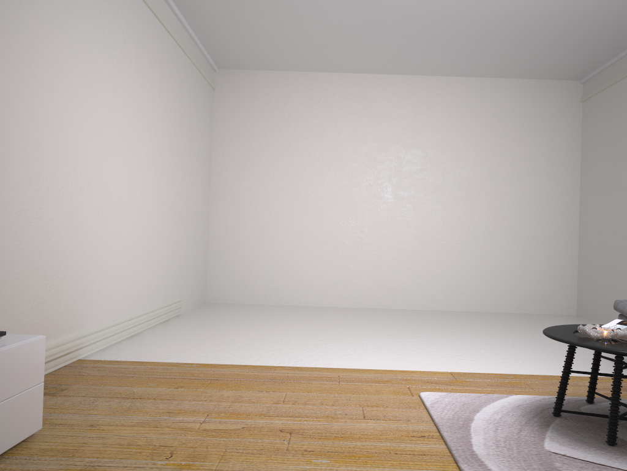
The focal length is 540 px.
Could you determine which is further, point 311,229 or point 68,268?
point 311,229

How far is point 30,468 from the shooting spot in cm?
198

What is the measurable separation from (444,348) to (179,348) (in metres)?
2.20

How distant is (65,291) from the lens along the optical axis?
3538mm

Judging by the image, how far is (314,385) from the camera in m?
3.26

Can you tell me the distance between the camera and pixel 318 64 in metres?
7.16

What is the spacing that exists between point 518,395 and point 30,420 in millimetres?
2492

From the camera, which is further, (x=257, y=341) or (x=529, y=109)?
(x=529, y=109)

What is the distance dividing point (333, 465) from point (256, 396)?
99 centimetres

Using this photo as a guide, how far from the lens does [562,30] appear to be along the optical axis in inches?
228

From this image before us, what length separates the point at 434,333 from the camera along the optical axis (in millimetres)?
5411

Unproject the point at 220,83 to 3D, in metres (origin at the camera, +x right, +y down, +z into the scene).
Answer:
(-1.58, -2.09, 7.47)

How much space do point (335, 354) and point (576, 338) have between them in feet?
6.78

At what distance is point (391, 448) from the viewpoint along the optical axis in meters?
2.29

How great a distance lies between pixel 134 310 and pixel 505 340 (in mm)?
3421

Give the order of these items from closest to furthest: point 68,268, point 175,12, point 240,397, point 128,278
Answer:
1. point 240,397
2. point 68,268
3. point 128,278
4. point 175,12

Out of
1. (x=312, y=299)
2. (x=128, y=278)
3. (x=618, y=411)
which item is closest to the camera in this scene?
(x=618, y=411)

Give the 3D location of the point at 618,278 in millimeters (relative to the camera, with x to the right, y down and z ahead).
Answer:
(3316, 498, 6344)

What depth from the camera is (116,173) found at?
4275mm

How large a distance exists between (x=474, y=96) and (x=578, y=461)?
606 cm

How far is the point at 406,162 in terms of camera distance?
745 centimetres

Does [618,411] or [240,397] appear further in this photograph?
[240,397]

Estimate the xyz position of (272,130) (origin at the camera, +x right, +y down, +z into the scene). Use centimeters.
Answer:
(-87, -145, 746)
